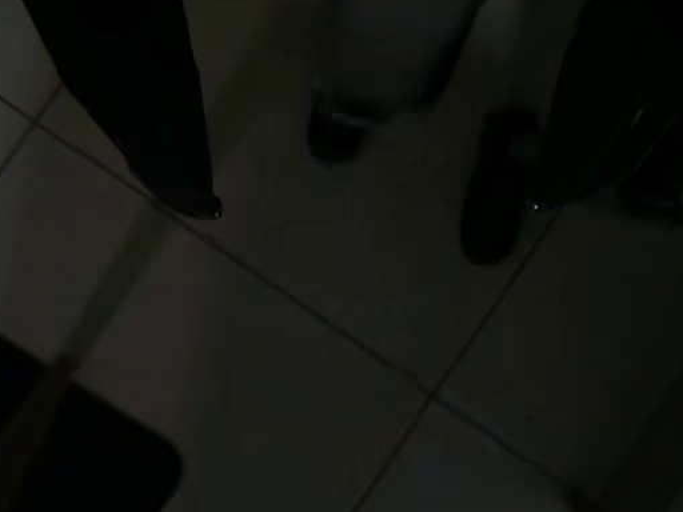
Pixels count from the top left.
Q1. Estimate how far from the lens the spot at (x=496, y=475) is. [cm] A rough figure will do.
A1. 67 cm

Q2. What's the camera's distance to the spot at (x=500, y=276) (cm)? A rough figure will do.
A2. 66 cm

Q3. Quick one: depth of the spot at (x=442, y=178) (cm)? A rough figure will do.
A3. 65 cm

Q4. Estimate the distance from the camera to the spot at (x=134, y=334). [cm] A rough figure will do.
A4. 64 cm

Q5. How far off is the spot at (x=64, y=316) from whoever took this picture (cm)? A rough figure will do.
A5. 64 cm

Q6. Based on this photo, what's the distance between the spot at (x=134, y=334) and the spot at (x=442, y=178) (cm)? A rough figure will do.
A6. 42 cm

